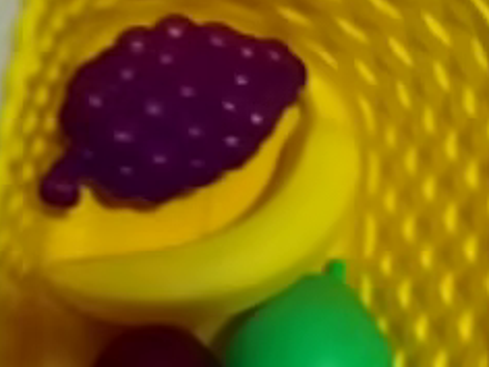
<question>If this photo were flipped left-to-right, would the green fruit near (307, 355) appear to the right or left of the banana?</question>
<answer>left</answer>
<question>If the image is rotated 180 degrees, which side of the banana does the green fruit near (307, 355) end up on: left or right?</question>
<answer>left</answer>
